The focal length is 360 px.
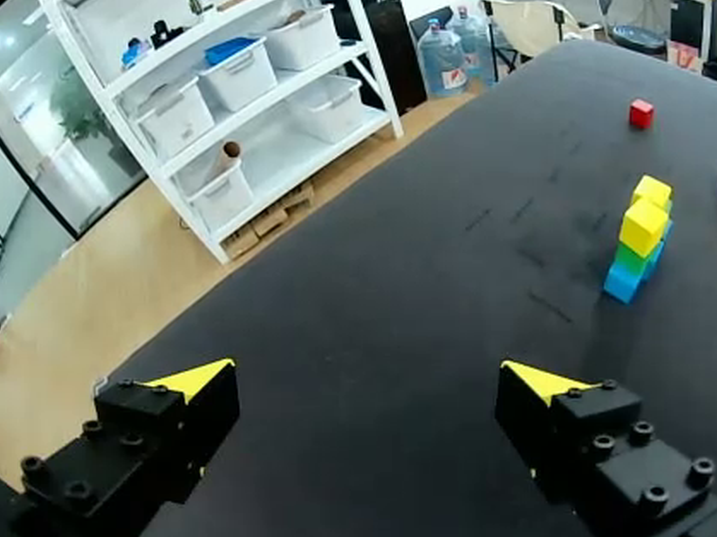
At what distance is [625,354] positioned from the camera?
0.240 m

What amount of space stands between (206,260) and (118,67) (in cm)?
107.6

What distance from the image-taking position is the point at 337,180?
1.750 metres

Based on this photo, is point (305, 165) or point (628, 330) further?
point (305, 165)

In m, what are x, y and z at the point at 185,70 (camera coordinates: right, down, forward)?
(-0.842, -0.926, 1.394)

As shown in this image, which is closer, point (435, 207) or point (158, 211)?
point (435, 207)

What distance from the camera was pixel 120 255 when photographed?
205.8cm

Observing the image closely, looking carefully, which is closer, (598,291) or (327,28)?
(598,291)

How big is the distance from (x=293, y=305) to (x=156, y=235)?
6.772 feet

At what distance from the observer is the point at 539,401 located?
8.1cm

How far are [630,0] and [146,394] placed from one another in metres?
3.272

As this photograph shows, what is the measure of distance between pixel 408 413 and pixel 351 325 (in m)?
0.108

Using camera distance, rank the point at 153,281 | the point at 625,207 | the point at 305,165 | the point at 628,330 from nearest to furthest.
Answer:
the point at 628,330 → the point at 625,207 → the point at 305,165 → the point at 153,281

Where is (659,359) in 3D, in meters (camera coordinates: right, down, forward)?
(0.257, 0.087, 0.222)

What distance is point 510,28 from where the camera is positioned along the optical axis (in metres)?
1.311

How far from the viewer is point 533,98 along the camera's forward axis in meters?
0.498

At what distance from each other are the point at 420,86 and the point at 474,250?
192.3cm

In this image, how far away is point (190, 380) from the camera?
9.1 centimetres

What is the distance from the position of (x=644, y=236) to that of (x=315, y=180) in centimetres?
170.7

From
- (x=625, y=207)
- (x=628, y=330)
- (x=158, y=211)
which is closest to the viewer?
(x=628, y=330)

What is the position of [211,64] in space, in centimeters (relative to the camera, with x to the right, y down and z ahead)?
(-65.7, -88.2, 130.2)

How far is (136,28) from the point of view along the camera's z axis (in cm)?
115.8

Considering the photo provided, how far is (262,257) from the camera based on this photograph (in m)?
0.459
